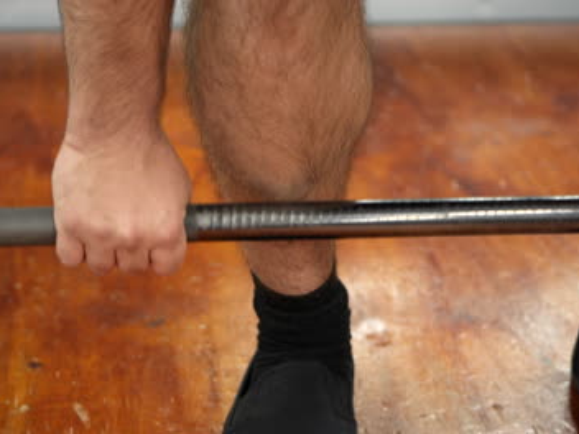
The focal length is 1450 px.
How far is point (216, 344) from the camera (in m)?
1.448
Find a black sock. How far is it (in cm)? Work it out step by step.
Pixel: (305, 327)
Opposite edges: (259, 324), (349, 331)
Span in pixels = √((349 − 259)² + (331 − 324)²) = 90 px
Actual span ≈ 8.3 cm
Depth = focal length × actual span / span in pixels = 1450 × 8.3 / 90 = 133.7 cm
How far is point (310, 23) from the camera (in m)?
1.154
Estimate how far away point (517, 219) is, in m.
1.208
